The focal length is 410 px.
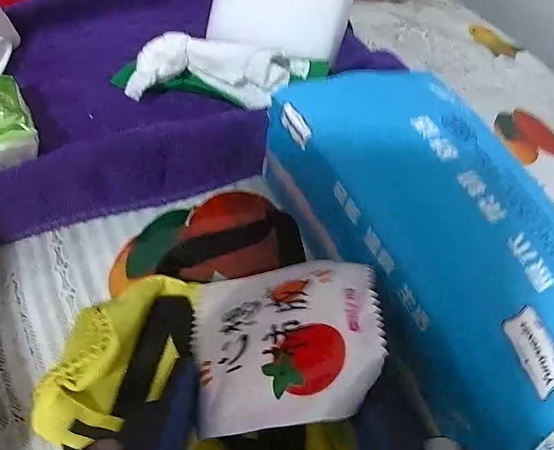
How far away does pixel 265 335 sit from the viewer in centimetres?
10.5

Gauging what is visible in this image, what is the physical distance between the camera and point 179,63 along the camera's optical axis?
0.711 feet

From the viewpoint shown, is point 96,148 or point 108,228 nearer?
point 96,148

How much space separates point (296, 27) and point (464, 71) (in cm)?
16.9

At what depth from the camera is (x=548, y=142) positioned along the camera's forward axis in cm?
26.6

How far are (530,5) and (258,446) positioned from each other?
63.8 centimetres

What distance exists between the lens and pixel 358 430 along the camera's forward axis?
0.306 feet

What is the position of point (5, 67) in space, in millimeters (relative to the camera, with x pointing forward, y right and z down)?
(230, -189, -116)

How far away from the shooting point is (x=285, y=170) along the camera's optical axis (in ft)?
0.565

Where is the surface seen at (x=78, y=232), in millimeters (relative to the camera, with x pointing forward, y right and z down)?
(173, -90, 2)

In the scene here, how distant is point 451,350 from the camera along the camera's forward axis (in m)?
0.104

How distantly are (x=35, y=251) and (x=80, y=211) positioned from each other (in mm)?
28

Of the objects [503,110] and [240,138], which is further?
[503,110]

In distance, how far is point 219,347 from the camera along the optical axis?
108 mm

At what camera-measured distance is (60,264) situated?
16.2cm

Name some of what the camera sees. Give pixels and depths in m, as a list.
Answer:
- white snack packet (287, 336): 0.102 m
- blue tissue pack (447, 236): 0.121 m
- white sponge block (280, 8): 0.218 m
- purple towel (119, 122): 0.213 m

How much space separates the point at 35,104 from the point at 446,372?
0.257 m

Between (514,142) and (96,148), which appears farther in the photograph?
(514,142)
